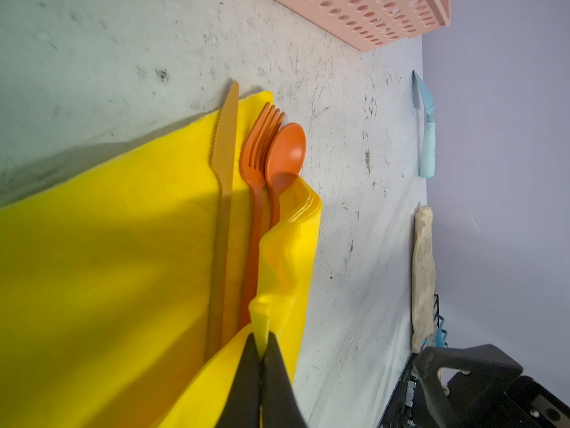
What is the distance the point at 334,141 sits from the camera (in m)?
0.243

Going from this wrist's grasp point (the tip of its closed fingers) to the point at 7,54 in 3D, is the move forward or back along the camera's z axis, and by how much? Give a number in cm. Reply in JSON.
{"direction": "back", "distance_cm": 2.5}

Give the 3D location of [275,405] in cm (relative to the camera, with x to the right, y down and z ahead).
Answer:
(-0.3, 4.6, 6.2)

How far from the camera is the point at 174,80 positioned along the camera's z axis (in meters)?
0.114

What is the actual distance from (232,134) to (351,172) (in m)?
0.173

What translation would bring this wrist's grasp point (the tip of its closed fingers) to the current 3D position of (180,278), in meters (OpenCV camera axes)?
(-0.042, -0.020, 0.021)

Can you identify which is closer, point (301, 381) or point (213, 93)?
point (213, 93)

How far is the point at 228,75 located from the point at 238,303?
0.418ft

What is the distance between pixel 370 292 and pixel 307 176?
0.186 m

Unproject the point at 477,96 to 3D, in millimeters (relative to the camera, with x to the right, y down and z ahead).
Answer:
(421, -242, 571)

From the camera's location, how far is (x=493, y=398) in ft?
0.590

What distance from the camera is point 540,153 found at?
0.531 metres

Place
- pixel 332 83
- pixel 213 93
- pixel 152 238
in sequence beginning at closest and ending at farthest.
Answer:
pixel 152 238 < pixel 213 93 < pixel 332 83

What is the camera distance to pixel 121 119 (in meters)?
0.096

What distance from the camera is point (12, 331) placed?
0.069m

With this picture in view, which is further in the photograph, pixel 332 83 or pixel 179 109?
pixel 332 83

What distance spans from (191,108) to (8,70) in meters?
0.066

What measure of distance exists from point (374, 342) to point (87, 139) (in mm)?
358

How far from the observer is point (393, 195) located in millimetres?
390

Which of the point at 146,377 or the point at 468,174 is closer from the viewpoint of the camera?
the point at 146,377

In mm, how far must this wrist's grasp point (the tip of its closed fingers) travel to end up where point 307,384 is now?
144

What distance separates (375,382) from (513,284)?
466 millimetres

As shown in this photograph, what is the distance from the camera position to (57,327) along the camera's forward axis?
78 mm

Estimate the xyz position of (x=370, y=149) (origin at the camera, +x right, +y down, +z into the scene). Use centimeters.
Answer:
(10.7, -7.7, 31.8)

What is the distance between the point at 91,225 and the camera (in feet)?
0.275

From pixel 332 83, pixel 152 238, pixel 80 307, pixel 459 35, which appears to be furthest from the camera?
pixel 459 35

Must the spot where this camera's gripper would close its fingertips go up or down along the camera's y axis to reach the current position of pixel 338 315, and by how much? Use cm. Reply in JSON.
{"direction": "down", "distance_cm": 4.5}
